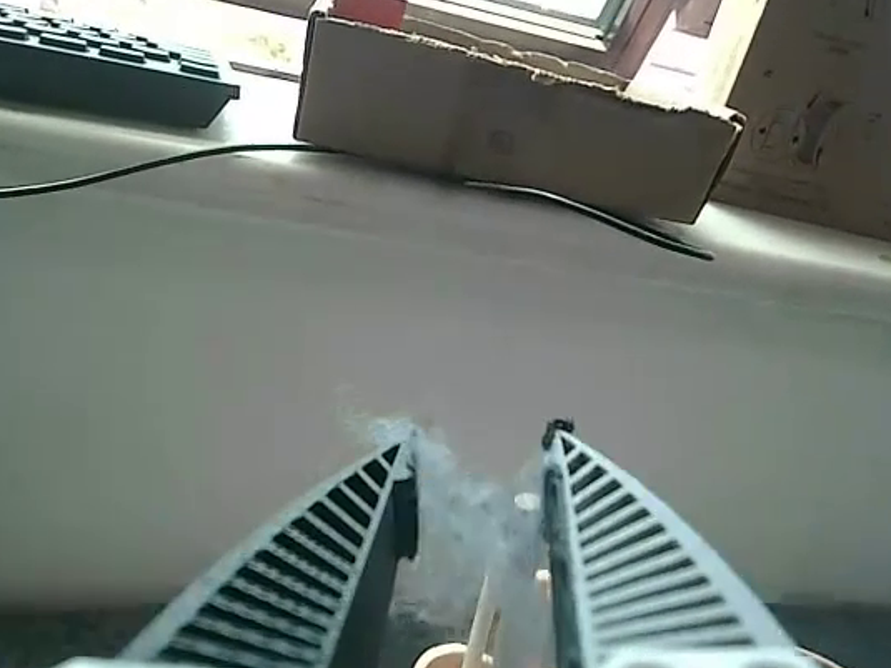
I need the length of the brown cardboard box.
Roughly 18.3 cm.

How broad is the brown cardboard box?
Roughly 4.9 cm.

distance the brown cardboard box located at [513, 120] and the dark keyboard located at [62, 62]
Roughly 17.0 cm.

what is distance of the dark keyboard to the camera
Roughly 27.4 cm.

